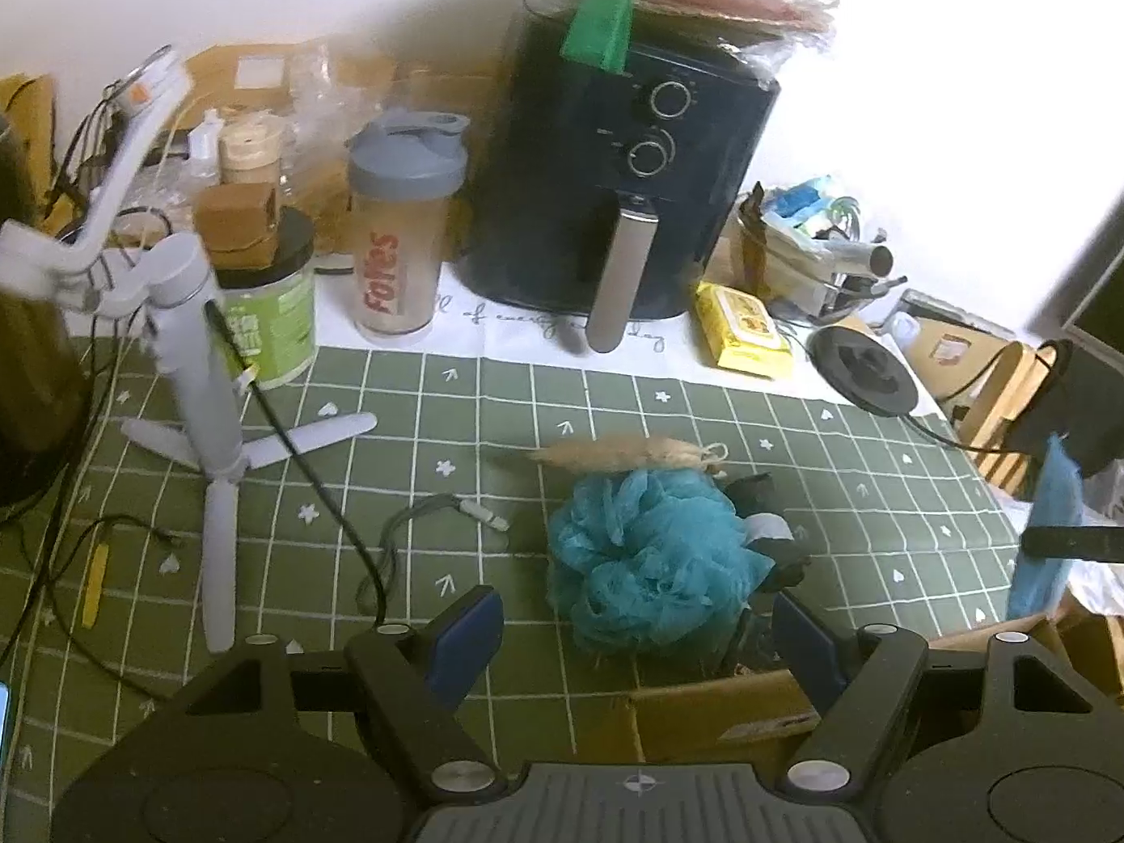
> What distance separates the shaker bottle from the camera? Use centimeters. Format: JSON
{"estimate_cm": 39.7}
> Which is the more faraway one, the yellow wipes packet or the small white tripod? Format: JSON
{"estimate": "yellow wipes packet"}
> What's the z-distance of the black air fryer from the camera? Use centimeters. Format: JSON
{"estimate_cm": 44.9}
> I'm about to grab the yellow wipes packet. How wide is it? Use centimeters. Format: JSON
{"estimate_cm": 10.2}
